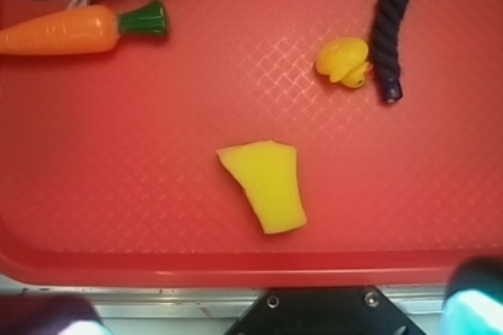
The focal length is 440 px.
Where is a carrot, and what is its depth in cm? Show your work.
Pixel: (70, 30)
Edges: (68, 9), (72, 53)
Apparent span = sqrt((72 - 68)**2 + (53 - 9)**2) = 44 px
Actual span ~ 2.8 cm
Depth = focal length * actual span / apparent span = 440 * 2.8 / 44 = 28.0 cm
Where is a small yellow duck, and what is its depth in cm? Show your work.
Pixel: (342, 62)
Edges: (315, 63), (368, 63)
Apparent span = 368 - 315 = 53 px
Actual span ~ 3.4 cm
Depth = focal length * actual span / apparent span = 440 * 3.4 / 53 = 28.2 cm
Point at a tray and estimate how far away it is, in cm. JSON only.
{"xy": [278, 248], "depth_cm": 28.1}
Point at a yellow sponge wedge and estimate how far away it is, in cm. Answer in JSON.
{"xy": [264, 186], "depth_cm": 27.2}
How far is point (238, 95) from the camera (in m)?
0.292
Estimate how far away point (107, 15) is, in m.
0.276
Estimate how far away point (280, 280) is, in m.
0.267
